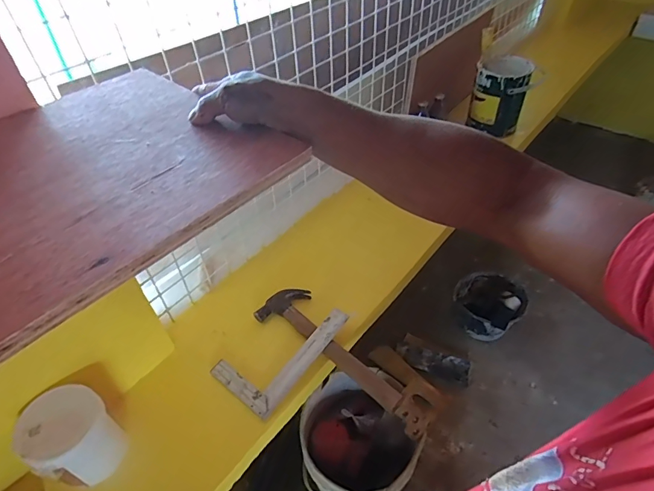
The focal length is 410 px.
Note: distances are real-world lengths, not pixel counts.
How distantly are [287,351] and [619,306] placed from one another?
27.96 inches

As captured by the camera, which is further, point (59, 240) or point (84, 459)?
point (84, 459)

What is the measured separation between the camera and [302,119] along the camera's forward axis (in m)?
0.403

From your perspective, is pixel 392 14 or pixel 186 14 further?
pixel 392 14

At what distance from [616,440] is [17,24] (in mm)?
681

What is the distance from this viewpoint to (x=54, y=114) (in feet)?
1.482

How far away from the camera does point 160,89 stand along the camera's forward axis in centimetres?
48.7

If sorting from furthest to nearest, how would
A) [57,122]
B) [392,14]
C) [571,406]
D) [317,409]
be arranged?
[571,406]
[317,409]
[392,14]
[57,122]

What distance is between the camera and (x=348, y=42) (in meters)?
0.940

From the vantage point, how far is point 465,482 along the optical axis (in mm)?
1310

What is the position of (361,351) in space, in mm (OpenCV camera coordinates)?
(139, 425, 1658)

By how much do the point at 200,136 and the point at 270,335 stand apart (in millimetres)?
569

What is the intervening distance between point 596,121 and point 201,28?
2.381m

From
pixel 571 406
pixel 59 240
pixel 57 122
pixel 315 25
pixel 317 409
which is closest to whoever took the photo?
pixel 59 240

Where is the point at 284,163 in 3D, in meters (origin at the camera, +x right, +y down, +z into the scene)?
(-0.039, -0.075, 0.379)

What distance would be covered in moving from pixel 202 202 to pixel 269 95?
0.132m

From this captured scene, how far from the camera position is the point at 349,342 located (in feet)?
3.095

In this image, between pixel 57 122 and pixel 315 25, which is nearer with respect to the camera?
pixel 57 122

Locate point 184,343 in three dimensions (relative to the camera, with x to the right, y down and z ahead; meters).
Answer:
(-0.294, 0.202, 0.856)

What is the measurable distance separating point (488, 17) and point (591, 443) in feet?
4.173

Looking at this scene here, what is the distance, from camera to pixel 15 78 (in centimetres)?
44.5

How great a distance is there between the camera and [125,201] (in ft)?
1.121

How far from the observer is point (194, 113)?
42.6 centimetres
